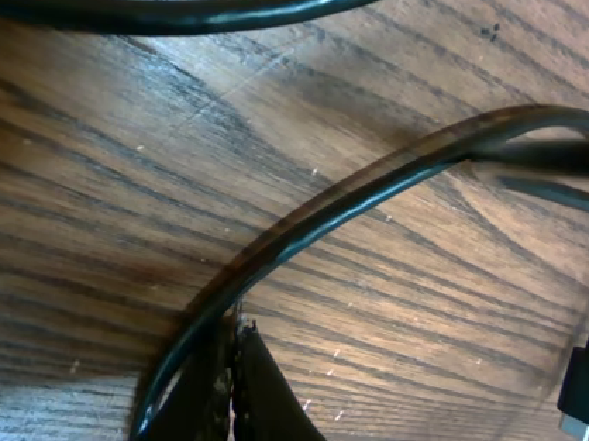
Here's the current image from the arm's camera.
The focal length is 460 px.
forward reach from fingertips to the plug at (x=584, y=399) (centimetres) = 3.3
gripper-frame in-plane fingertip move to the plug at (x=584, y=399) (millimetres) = 115 right; 55 down
